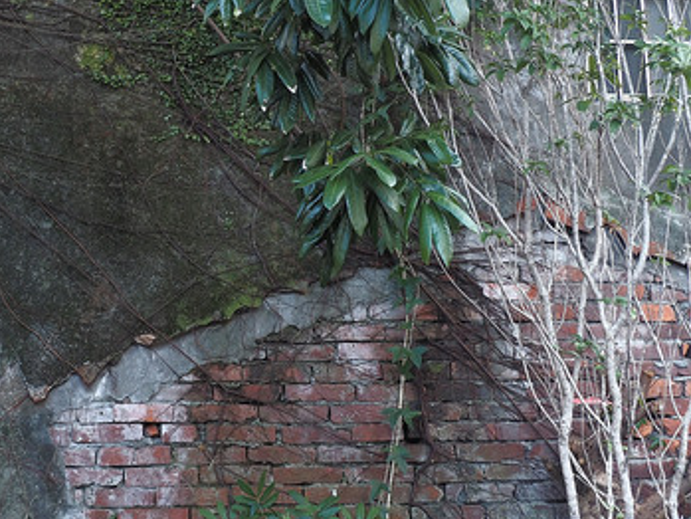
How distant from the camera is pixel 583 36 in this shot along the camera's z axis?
477cm

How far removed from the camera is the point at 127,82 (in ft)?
15.6

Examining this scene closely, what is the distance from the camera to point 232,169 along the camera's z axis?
4777 mm

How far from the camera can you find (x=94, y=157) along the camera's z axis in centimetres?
467

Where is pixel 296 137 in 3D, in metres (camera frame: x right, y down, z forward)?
(-0.18, -0.45, 4.13)

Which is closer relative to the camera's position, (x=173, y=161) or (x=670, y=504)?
(x=670, y=504)

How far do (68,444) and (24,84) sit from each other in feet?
5.02

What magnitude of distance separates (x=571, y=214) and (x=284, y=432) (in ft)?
4.73

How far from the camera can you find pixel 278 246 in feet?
15.4

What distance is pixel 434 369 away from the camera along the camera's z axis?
185 inches

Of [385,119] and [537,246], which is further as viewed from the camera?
[537,246]

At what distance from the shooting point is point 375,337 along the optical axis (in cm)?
469

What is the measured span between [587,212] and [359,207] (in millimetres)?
1493

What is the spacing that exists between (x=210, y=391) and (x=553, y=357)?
1.36 m

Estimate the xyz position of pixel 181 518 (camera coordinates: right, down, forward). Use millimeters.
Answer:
(-647, 1013, 4411)

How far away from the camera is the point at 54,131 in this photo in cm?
465

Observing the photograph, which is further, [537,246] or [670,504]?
[537,246]

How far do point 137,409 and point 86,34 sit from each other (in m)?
1.64

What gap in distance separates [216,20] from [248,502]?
1.98m

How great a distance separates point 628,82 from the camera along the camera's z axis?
16.0ft

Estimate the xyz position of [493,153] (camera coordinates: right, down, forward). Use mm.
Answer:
(628, -453, 4848)
